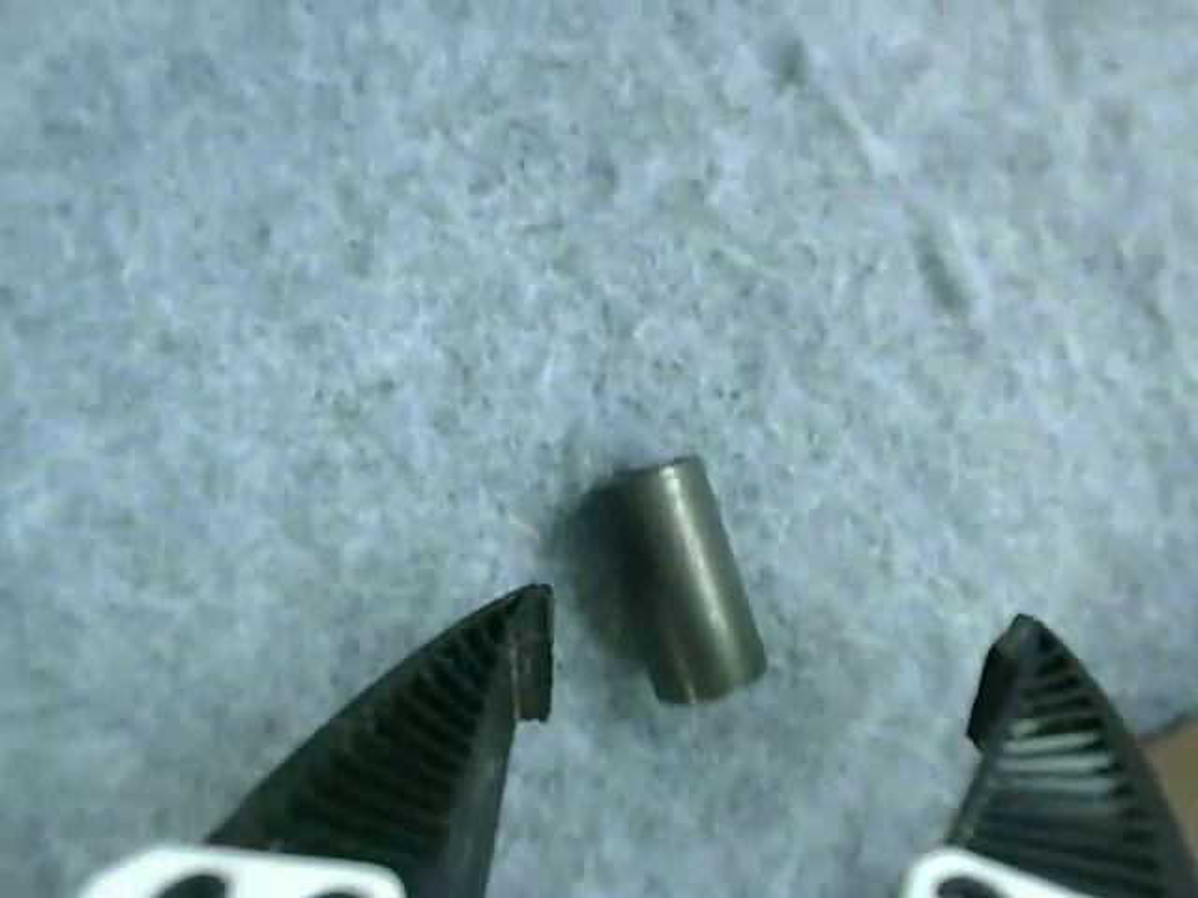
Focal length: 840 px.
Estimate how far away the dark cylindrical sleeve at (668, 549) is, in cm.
11.9
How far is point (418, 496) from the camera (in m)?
0.133
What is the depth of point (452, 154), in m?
0.133
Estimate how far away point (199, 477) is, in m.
0.131
